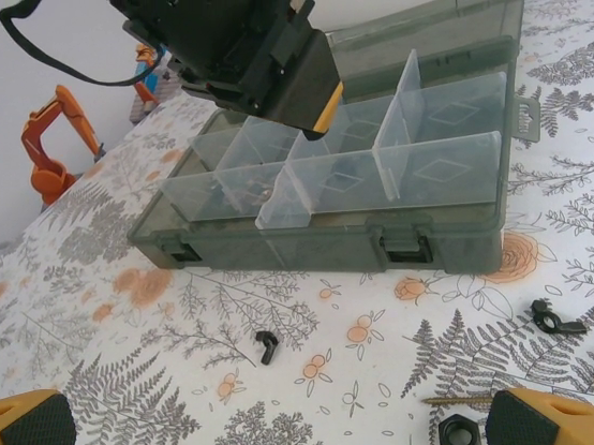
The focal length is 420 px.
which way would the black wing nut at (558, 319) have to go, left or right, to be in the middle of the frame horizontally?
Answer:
left
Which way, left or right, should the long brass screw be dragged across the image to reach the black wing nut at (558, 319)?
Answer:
right
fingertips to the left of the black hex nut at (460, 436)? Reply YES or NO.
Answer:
YES
